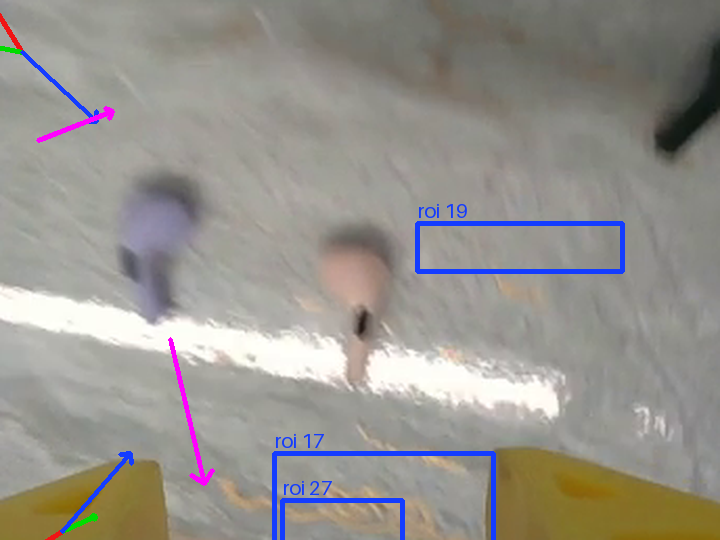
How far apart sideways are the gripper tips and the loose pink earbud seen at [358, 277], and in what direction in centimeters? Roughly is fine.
right by 1 cm

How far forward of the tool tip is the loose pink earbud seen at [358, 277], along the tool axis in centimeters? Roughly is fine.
around 9 cm

